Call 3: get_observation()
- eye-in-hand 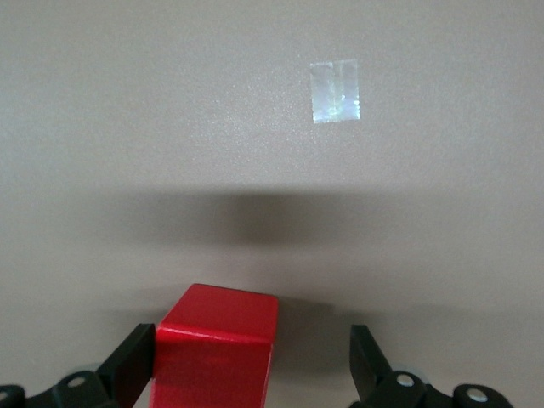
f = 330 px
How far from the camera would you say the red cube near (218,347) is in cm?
~13.8 centimetres

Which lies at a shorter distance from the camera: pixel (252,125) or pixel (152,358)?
pixel (152,358)

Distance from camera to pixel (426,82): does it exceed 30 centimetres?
no

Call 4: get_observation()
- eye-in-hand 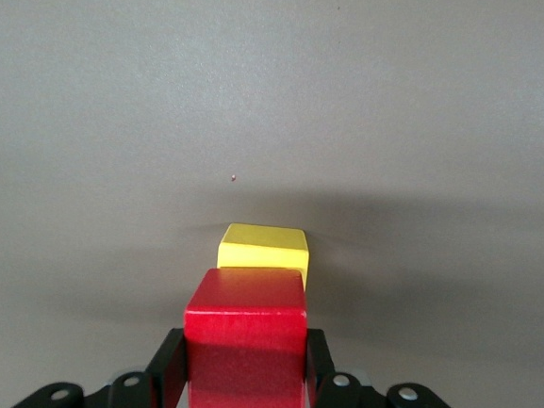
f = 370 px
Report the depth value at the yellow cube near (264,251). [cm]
~20.0 centimetres

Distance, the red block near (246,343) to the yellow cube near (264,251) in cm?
~6.4 centimetres

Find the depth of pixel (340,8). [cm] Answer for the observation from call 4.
~21.8 centimetres

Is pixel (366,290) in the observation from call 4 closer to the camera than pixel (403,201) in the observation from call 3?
no

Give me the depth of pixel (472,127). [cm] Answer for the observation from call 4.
~23.0 centimetres

